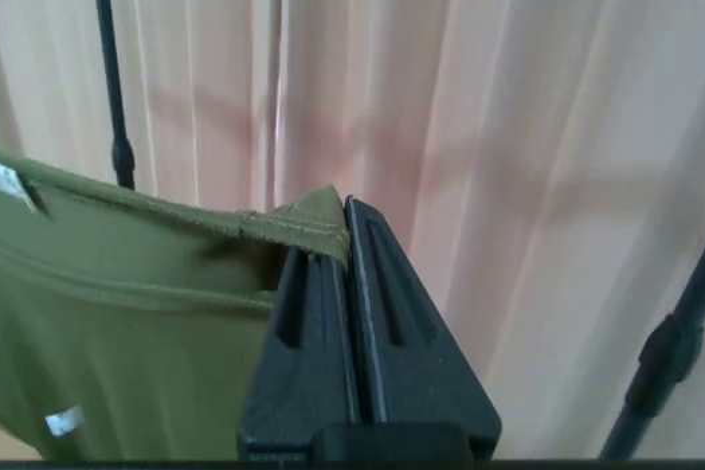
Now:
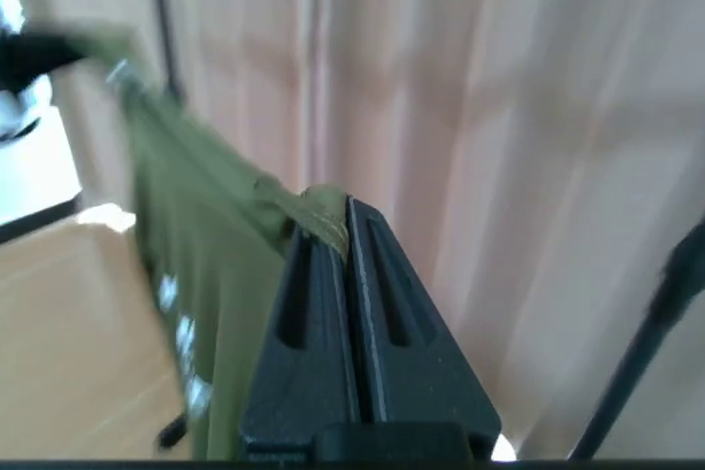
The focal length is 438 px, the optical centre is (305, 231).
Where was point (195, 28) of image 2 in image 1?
[149, 80]
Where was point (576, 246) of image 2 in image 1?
[537, 313]
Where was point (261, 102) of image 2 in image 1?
[216, 157]
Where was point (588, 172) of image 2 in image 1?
[547, 240]
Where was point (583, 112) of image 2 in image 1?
[540, 181]
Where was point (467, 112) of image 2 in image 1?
[427, 176]
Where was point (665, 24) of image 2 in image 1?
[613, 104]
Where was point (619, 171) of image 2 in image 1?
[576, 240]
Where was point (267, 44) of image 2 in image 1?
[224, 100]
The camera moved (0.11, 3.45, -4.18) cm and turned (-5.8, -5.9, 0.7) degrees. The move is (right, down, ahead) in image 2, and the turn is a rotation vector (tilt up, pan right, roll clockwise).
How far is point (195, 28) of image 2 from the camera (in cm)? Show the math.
Match in image 1: (149, 80)
Lens distortion: small
Corrected for the turn = (149, 80) rotated by (5.8, 5.9, -0.7) degrees = (191, 36)
Shift in y = 36 - 28 = 8 px, too small to triangulate
Estimated depth ≈ 91.1 cm
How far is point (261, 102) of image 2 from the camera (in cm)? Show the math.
Match in image 1: (216, 157)
Lens distortion: small
Corrected for the turn = (216, 157) rotated by (5.8, 5.9, -0.7) degrees = (260, 113)
Shift in y = 113 - 102 = 11 px
Pixels from centre = 113 - 231 = -118 px
Depth = (focal length × move down - pixels from centre × move ahead) / shift = (438 × 3.45 - (-118) × (-4.18)) / 11 = (1511.1 - 493.24) / 11 = 1017.86 / 11 = 92.5 cm
